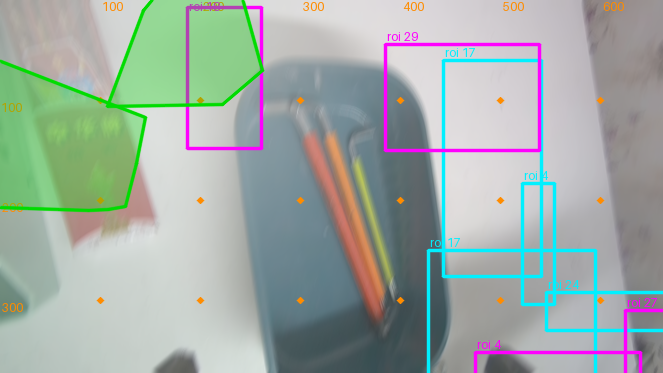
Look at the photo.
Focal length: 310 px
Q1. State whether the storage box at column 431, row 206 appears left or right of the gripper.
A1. right

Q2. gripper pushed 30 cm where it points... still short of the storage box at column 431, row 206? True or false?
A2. false

